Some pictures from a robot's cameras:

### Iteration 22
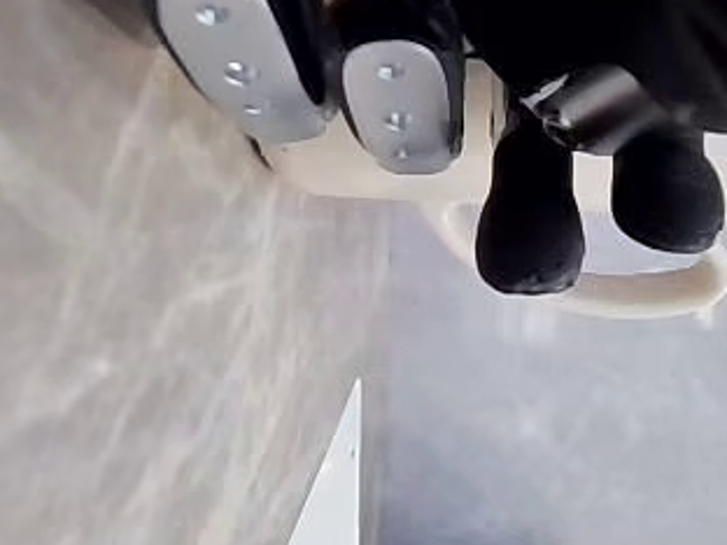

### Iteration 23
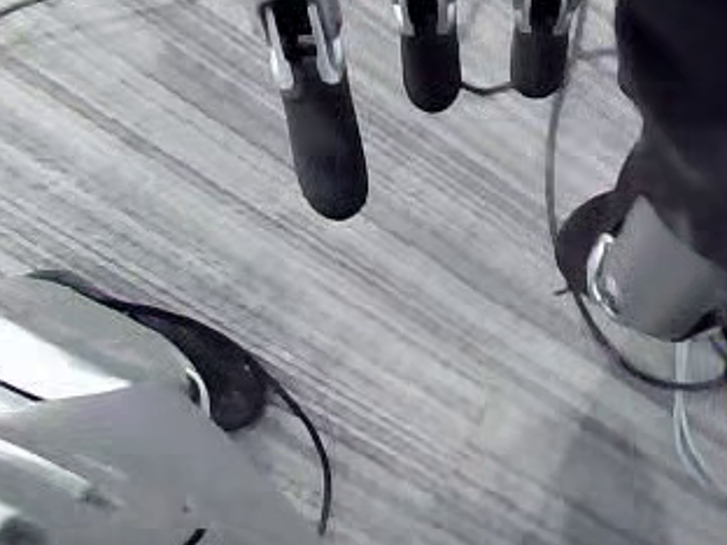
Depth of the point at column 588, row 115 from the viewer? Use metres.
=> 0.670 metres
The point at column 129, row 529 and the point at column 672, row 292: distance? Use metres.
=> 0.125 metres
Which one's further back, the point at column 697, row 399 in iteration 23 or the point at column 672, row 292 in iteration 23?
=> the point at column 697, row 399 in iteration 23
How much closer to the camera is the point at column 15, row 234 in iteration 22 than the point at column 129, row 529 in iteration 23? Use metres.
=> 0.056 metres
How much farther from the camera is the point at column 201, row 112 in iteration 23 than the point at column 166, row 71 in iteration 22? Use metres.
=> 0.507 metres
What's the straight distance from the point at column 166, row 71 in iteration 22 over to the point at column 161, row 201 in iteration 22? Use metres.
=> 0.021 metres
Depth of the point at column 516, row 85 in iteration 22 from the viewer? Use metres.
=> 0.094 metres
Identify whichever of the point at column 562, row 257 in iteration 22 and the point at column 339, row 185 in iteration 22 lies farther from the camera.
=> the point at column 339, row 185 in iteration 22
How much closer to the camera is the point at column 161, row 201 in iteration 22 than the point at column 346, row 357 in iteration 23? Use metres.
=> 0.488 metres
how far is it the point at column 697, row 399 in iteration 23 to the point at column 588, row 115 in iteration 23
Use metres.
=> 0.302 metres
